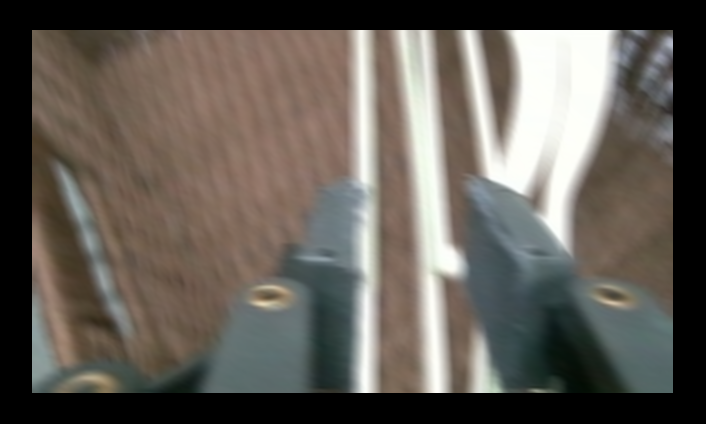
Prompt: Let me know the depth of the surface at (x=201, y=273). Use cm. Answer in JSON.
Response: {"answer_cm": 26.1}

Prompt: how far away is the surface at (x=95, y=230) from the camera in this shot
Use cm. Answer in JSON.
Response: {"answer_cm": 19.7}

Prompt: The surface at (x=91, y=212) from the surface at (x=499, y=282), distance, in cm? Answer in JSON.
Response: {"answer_cm": 17.8}

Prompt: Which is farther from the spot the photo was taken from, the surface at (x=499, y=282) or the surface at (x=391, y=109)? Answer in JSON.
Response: {"answer": "surface at (x=391, y=109)"}

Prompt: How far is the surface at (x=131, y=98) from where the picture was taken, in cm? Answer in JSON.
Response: {"answer_cm": 31.3}

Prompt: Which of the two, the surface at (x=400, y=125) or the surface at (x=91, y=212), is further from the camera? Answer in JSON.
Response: {"answer": "surface at (x=400, y=125)"}

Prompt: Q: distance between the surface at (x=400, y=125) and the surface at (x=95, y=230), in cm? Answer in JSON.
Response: {"answer_cm": 16.6}

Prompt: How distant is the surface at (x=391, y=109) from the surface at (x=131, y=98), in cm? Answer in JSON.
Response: {"answer_cm": 16.8}

